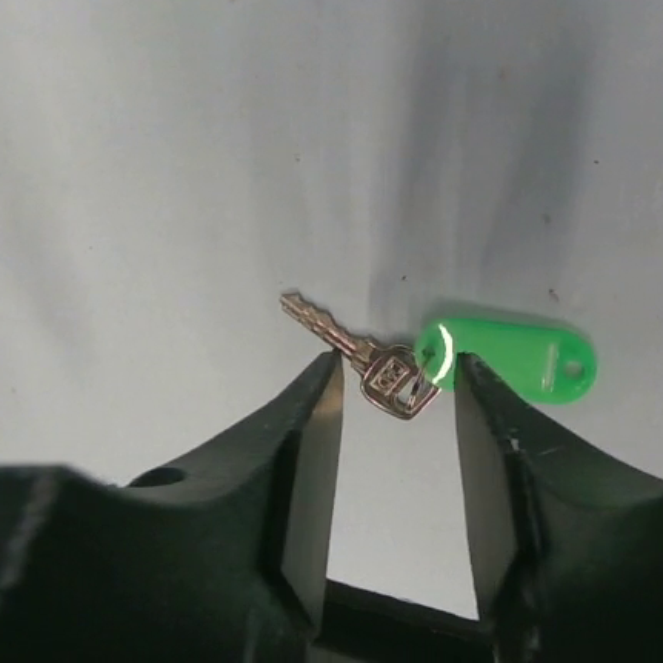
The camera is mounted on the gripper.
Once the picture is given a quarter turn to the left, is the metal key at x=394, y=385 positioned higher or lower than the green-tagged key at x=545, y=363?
Lower

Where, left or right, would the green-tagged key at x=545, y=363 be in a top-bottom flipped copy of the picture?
Right

